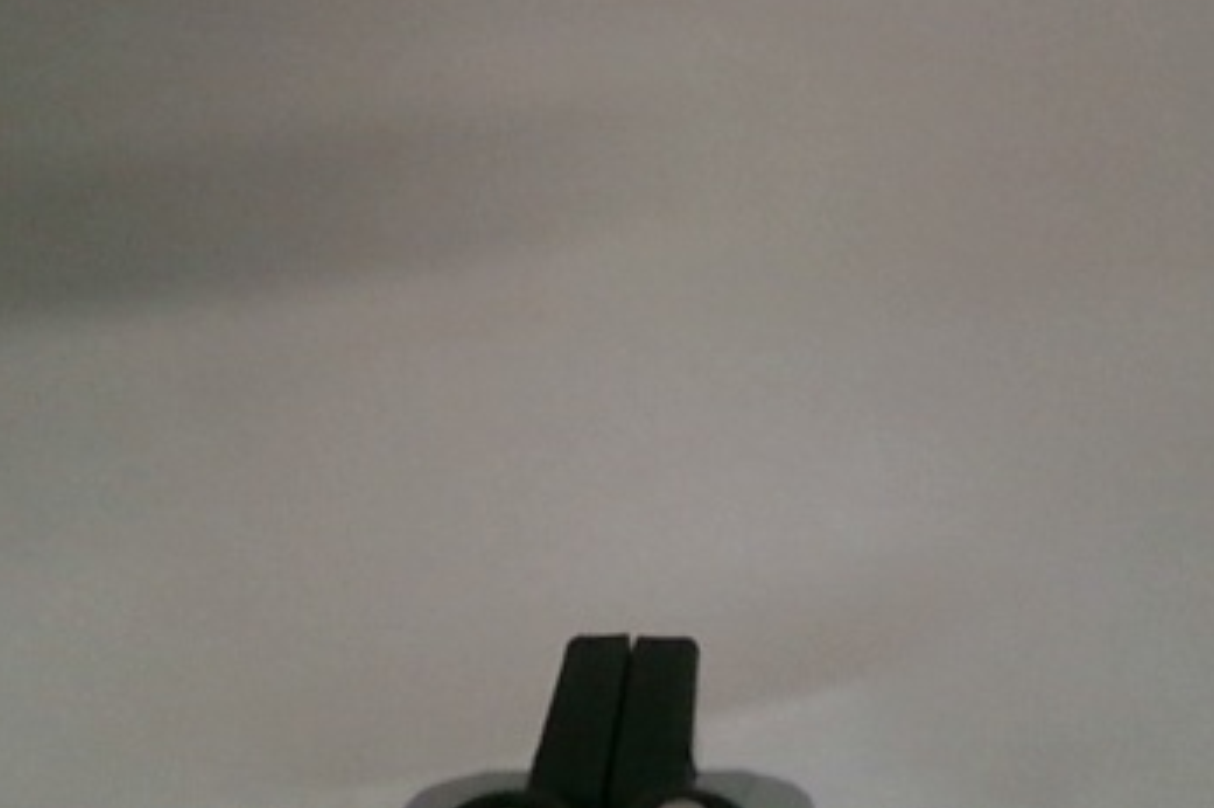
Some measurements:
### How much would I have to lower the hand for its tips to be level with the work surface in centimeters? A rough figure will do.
18 centimetres

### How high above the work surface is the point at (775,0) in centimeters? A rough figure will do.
0 centimetres

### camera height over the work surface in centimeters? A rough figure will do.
28 centimetres

